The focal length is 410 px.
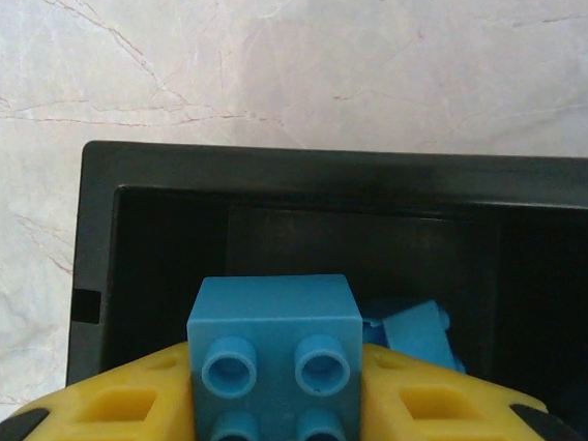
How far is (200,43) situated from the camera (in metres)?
0.161

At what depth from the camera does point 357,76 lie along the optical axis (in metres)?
0.152

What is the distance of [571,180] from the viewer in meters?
0.070

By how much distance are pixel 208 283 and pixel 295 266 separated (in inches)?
2.68

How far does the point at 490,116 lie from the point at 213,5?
11.4cm

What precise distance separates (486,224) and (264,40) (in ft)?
0.351

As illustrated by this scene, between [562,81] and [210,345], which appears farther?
[562,81]

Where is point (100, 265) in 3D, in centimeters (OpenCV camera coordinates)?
(-4.0, 0.9, 8.2)

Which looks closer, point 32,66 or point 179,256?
point 179,256

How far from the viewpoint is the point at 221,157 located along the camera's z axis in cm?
7.8

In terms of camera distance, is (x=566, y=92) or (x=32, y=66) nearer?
(x=566, y=92)

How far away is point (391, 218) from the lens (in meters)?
0.148

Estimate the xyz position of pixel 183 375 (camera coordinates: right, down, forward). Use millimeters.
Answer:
(-20, 28, 74)

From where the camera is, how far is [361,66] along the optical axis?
0.152 m

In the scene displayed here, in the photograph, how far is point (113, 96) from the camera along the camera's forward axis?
16.6 centimetres

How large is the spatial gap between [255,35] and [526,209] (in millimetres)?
125

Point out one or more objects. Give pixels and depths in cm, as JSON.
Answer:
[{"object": "blue lego", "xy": [272, 360], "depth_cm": 7.5}]

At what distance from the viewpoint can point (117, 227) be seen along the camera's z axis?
3.24 inches
